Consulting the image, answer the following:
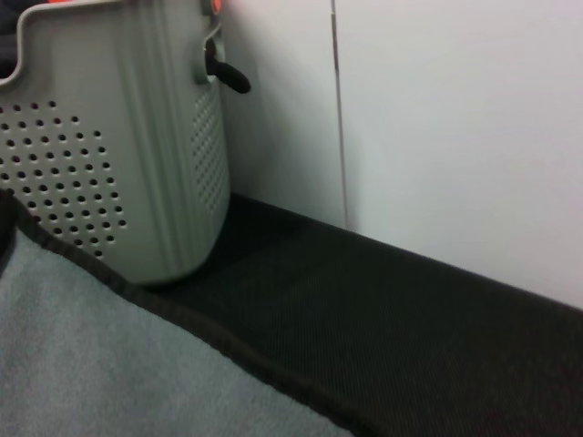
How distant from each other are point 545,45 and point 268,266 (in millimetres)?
232

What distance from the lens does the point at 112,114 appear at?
13.17 inches

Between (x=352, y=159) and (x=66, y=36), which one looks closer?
(x=66, y=36)

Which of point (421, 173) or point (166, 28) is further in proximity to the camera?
point (421, 173)

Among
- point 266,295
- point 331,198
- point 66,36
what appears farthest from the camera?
point 331,198

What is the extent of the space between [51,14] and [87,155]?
3.26 inches

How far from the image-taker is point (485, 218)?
388 millimetres

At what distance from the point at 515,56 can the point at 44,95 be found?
0.900 ft

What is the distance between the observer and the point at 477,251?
40.3 cm

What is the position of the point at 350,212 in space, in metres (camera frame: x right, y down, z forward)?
(0.046, -0.007, 0.477)

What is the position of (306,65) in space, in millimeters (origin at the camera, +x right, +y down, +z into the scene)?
(7, -125, 446)

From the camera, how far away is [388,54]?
1.267ft

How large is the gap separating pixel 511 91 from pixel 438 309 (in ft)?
0.464

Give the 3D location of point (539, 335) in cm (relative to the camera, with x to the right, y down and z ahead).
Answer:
(13.9, 6.6, 31.9)

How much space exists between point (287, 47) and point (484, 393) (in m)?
0.305

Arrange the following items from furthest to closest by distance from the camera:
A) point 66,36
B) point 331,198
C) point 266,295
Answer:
1. point 331,198
2. point 266,295
3. point 66,36

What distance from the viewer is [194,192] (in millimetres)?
392

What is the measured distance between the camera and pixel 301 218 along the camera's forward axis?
485mm

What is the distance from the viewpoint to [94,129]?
335mm

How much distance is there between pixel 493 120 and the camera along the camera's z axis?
35.4cm

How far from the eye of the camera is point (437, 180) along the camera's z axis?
0.402 m

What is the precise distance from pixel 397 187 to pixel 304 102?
108 millimetres

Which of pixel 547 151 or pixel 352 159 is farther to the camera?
pixel 352 159
